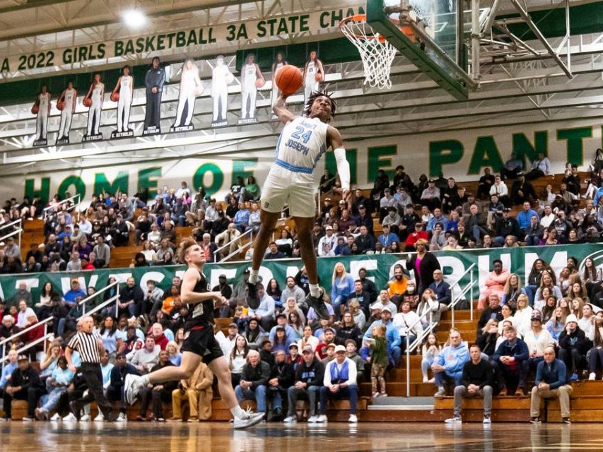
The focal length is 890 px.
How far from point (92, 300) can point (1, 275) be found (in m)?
3.51

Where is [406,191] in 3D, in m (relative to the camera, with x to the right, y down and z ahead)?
(2.94, -0.96, 25.13)

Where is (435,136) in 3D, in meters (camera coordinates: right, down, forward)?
(4.50, -3.01, 30.13)

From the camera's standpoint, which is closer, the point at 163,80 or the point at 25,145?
the point at 163,80

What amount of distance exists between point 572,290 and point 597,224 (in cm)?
421

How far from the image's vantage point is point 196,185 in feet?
109

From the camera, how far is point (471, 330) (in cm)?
1667

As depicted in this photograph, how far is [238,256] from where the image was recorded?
22640 millimetres

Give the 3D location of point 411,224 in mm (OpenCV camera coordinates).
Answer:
(2701, -26, 21892)

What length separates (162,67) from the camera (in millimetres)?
20952

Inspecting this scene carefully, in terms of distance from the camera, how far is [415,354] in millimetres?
16423

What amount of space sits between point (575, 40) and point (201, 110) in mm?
12364

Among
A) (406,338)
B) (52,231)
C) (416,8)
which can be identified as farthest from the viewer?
(52,231)

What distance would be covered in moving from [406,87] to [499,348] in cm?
1199

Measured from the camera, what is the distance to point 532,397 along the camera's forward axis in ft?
45.1

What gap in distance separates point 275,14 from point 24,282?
30.1ft

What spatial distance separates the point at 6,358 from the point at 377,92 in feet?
41.0

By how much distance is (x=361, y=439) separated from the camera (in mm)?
6988

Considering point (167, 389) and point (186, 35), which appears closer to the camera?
point (167, 389)

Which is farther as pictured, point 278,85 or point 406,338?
point 406,338

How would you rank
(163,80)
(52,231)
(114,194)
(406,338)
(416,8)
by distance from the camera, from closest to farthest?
1. (416,8)
2. (406,338)
3. (163,80)
4. (52,231)
5. (114,194)

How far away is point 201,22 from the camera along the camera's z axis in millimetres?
23827

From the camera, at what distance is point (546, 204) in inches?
880
